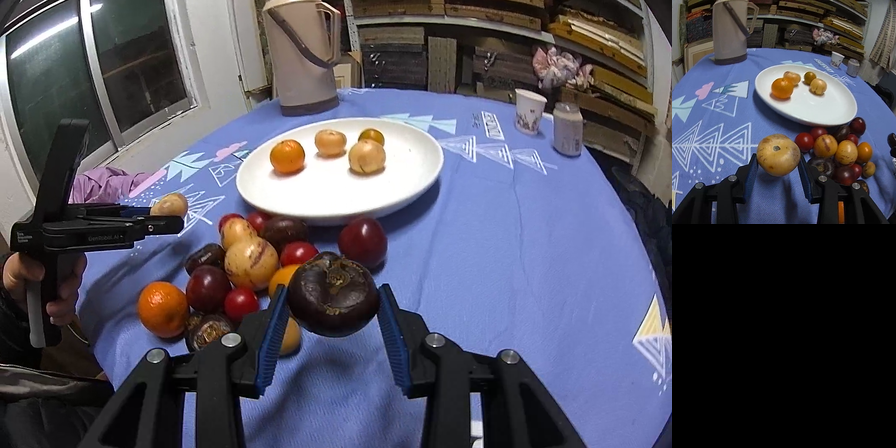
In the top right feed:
Of the desk at (703, 112) and the yellow fruit at (778, 154), the camera is farther from the desk.
The estimated width of the yellow fruit at (778, 154) is 39 mm.
